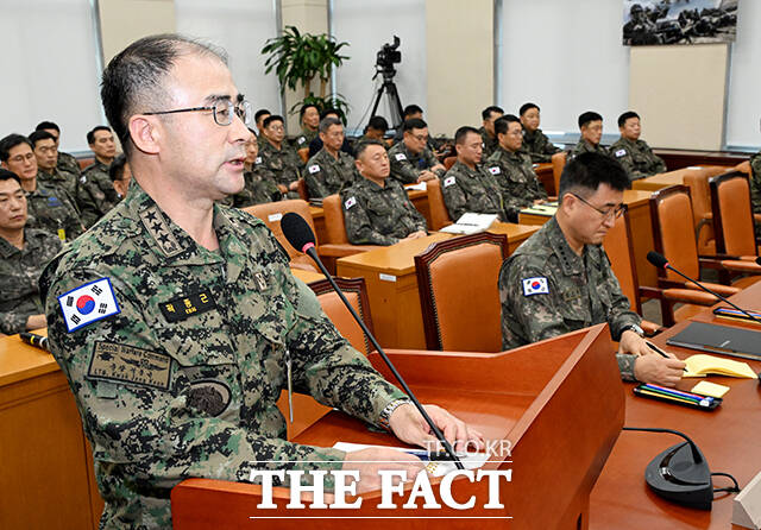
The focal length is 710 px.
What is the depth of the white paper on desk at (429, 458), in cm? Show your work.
Opposite edges: (333, 448), (488, 459)
Real span ≈ 19.9 cm
Span in pixels = √((488 − 333)² + (459 − 448)²) = 155 px
Depth = focal length × real span / span in pixels = 710 × 19.9 / 155 = 91.2 cm
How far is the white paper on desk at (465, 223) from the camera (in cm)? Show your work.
Opposite edges: (439, 230), (497, 216)
Real span ≈ 33.2 cm
Span in pixels = √((497 − 439)² + (230 − 216)²) = 60 px
Depth = focal length × real span / span in pixels = 710 × 33.2 / 60 = 392.9 cm
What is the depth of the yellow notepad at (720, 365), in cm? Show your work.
Opposite edges: (684, 371), (756, 373)
Real span ≈ 18.1 cm
Span in pixels = √((756 − 684)² + (373 − 371)²) = 72 px
Depth = focal length × real span / span in pixels = 710 × 18.1 / 72 = 178.5 cm
